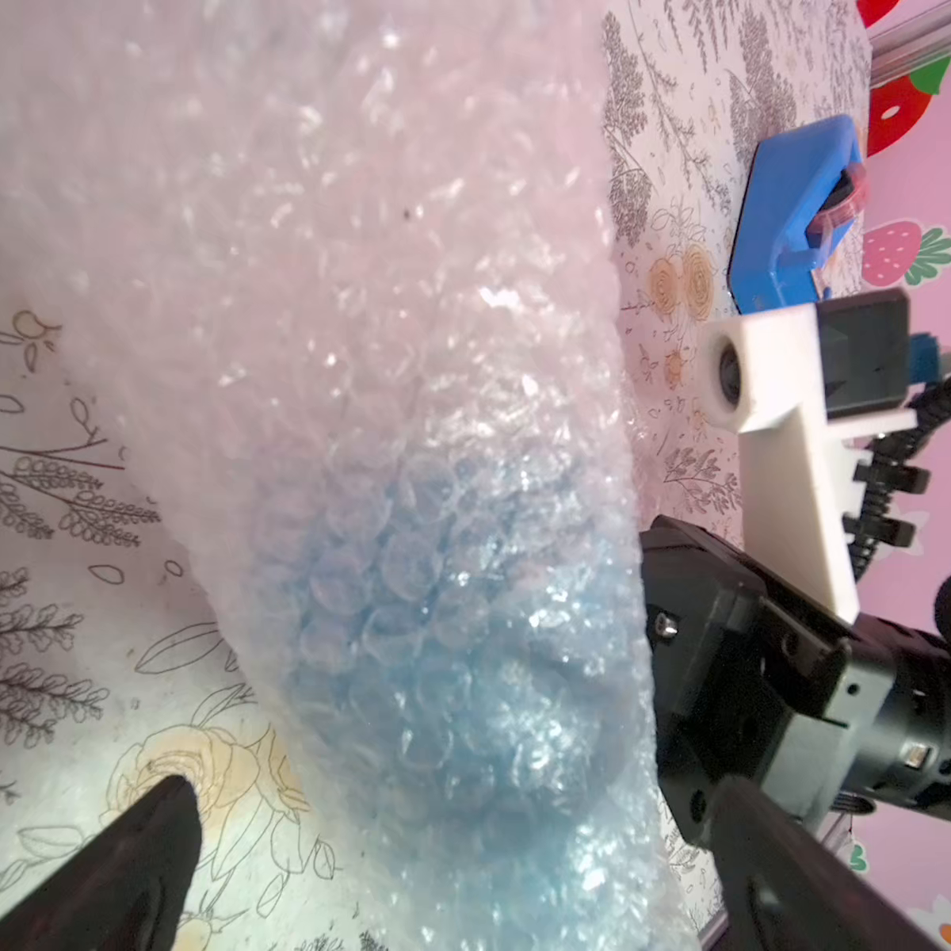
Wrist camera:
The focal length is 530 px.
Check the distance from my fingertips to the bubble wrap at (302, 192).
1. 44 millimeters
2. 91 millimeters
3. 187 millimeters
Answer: 2
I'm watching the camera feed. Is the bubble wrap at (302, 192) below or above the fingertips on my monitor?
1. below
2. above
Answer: 2
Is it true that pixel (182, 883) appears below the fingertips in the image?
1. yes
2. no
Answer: 1
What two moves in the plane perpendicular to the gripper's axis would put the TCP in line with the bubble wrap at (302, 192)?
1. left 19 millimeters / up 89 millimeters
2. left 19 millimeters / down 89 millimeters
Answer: 1
